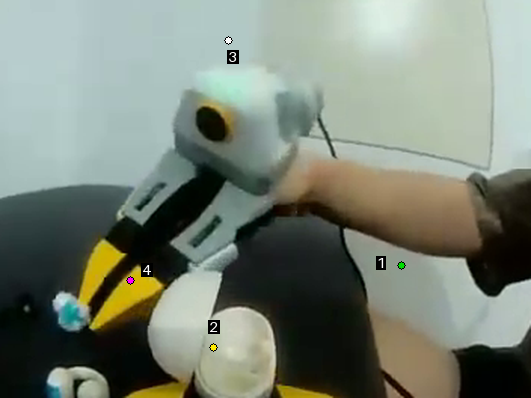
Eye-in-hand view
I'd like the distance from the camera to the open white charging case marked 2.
~8.8 cm
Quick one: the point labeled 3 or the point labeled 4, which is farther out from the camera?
the point labeled 3
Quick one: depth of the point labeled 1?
~71.9 cm
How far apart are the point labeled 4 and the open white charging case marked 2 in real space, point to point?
~8.7 cm
